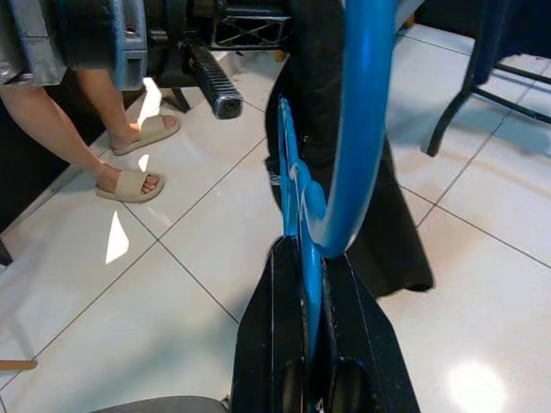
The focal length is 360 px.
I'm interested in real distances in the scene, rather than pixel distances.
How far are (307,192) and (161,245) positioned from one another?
0.999 meters

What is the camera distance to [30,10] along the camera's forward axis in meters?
0.134

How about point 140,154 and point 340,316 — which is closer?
point 340,316

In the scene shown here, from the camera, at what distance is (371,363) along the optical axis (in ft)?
0.210

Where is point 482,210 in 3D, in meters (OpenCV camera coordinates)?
(0.489, 0.008, 0.869)

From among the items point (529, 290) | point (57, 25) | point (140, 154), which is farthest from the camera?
point (140, 154)

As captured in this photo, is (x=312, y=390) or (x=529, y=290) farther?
(x=529, y=290)

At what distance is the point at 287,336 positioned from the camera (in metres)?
0.068

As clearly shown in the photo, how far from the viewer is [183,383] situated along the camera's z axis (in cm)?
82.7

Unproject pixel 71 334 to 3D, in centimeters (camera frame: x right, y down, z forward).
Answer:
(-52.4, 32.8, 93.7)

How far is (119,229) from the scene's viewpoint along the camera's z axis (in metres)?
1.080

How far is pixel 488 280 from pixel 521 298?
65 millimetres

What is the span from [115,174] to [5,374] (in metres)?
0.599

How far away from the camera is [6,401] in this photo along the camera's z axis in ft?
2.934

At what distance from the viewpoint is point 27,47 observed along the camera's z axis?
140mm

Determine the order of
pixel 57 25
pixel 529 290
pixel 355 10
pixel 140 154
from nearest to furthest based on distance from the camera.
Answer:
pixel 355 10
pixel 57 25
pixel 529 290
pixel 140 154

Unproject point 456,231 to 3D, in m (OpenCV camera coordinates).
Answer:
(0.422, 0.058, 0.860)

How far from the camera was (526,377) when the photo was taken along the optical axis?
69.5 centimetres

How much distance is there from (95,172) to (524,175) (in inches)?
46.61

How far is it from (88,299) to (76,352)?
13.2cm

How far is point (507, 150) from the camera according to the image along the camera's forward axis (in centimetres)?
92.7

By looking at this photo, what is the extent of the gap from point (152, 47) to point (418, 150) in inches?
37.01

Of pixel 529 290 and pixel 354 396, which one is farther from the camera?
pixel 529 290
